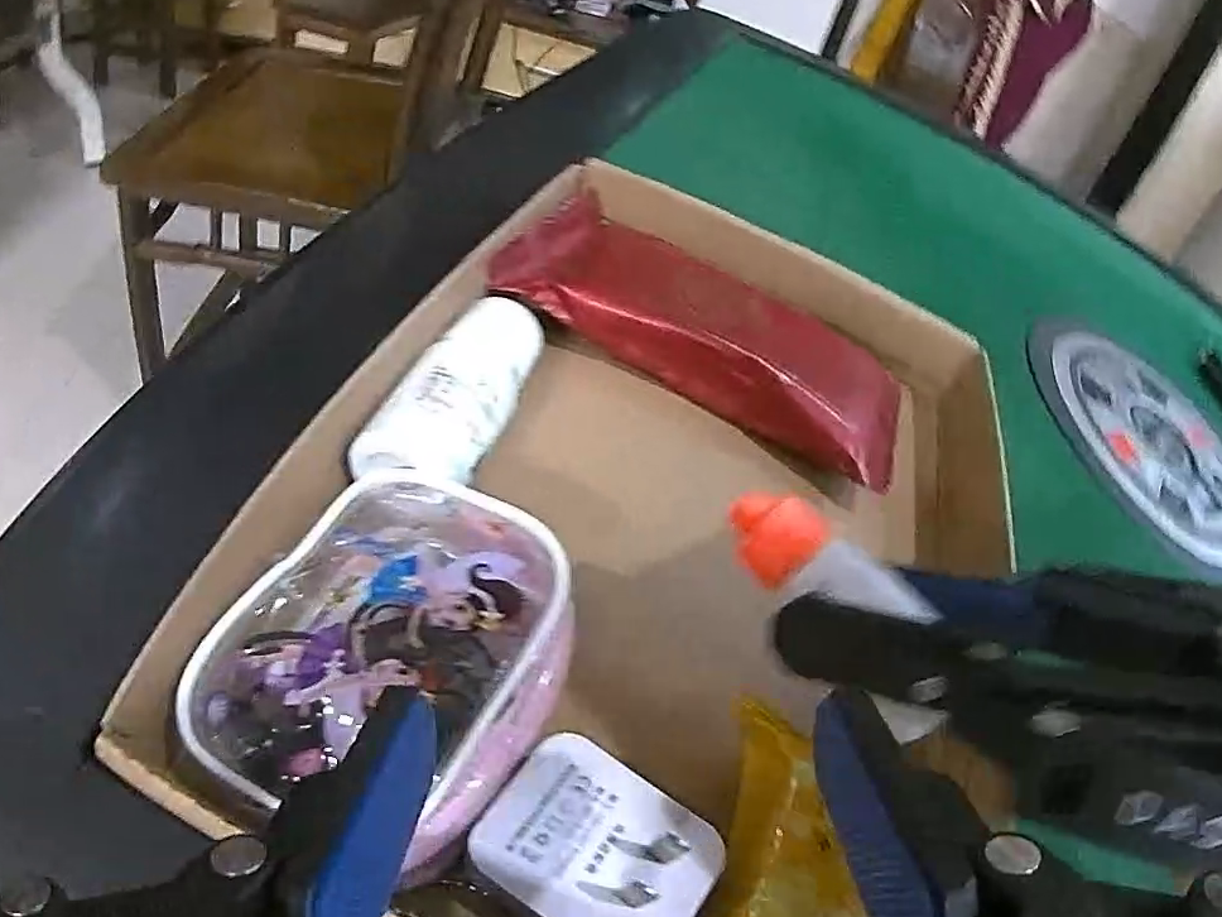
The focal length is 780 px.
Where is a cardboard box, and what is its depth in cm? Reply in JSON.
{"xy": [604, 454], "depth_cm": 26.5}
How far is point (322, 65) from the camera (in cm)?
102.0
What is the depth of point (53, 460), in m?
1.00
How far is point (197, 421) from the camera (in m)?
0.23
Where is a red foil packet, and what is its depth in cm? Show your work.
Position in the image: (674, 317)
Endpoints: (525, 231), (894, 437)
Span in pixels = sqrt((894 - 525)^2 + (437 - 231)^2) = 423 px
Real span ≈ 16.6 cm
Depth = focal length * real span / span in pixels = 780 * 16.6 / 423 = 30.6 cm
